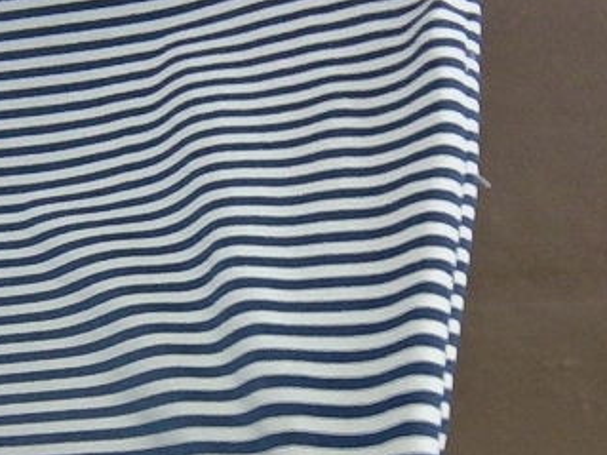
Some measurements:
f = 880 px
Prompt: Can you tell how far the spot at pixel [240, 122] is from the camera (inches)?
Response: 9.9

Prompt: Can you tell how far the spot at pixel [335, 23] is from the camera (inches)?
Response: 10.3

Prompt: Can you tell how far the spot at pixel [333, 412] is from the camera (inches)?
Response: 7.8

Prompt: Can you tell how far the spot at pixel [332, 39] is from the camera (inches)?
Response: 10.2

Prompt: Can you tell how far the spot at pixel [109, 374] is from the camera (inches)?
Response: 9.2

